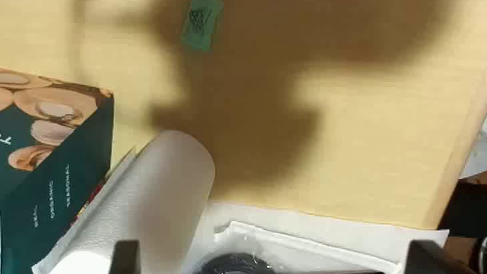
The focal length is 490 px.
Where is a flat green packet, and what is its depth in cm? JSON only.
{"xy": [201, 20], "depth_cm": 53.9}
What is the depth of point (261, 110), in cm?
57.6
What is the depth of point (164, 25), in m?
0.55
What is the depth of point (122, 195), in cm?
46.3
